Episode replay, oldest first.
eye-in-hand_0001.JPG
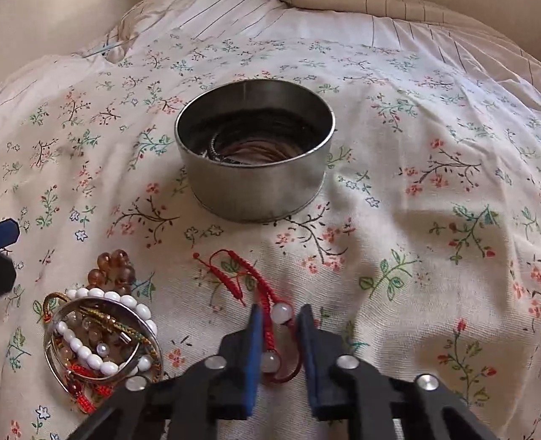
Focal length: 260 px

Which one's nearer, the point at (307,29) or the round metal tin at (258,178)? the round metal tin at (258,178)
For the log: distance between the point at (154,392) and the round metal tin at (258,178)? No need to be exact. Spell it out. ten centimetres
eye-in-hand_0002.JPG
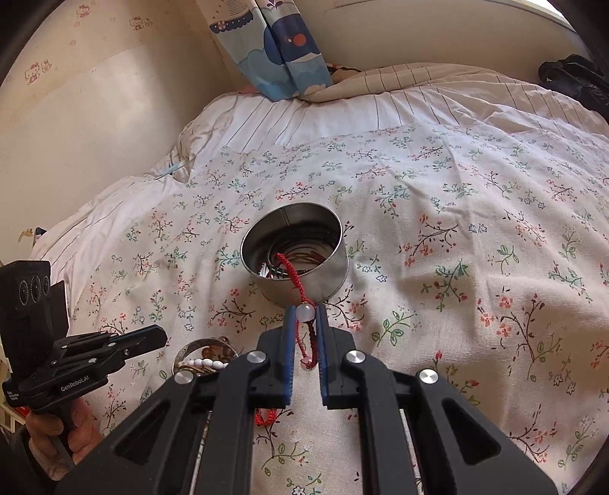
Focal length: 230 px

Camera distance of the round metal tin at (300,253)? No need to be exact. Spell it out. twenty-six centimetres
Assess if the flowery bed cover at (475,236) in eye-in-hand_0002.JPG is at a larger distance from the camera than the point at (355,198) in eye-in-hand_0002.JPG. no
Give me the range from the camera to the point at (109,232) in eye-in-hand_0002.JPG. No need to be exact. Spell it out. thirty-five centimetres
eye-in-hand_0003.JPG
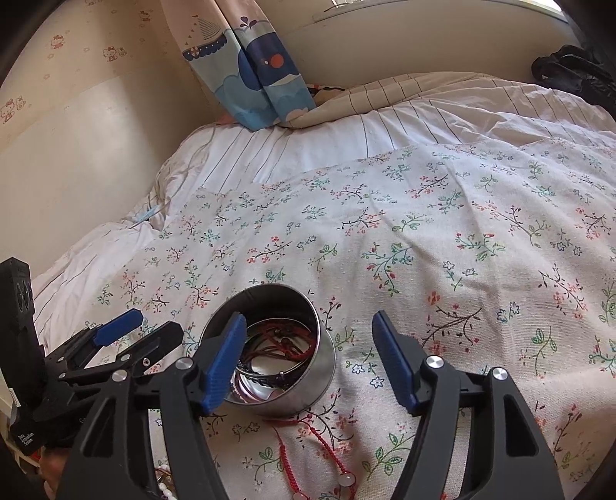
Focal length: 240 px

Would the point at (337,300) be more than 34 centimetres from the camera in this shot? no
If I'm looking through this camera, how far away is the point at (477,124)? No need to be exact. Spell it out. thirty-three centimetres
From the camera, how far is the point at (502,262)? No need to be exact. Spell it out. thirteen centimetres
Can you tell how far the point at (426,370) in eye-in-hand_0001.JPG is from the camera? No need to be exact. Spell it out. eight centimetres
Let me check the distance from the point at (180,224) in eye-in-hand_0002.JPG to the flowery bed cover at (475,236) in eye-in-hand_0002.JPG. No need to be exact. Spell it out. forty-eight centimetres
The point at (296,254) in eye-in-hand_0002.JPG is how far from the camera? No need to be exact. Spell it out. twenty-six centimetres
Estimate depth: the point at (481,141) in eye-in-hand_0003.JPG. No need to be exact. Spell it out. twenty-nine centimetres
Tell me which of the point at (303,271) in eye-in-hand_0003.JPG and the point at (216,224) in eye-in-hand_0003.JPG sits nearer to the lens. the point at (303,271) in eye-in-hand_0003.JPG
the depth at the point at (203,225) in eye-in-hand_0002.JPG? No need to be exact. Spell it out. thirty-seven centimetres
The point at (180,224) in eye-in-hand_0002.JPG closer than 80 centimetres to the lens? yes
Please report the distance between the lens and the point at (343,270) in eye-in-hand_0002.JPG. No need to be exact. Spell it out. twenty-one centimetres
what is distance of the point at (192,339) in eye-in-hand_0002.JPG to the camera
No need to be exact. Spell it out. twenty-two centimetres
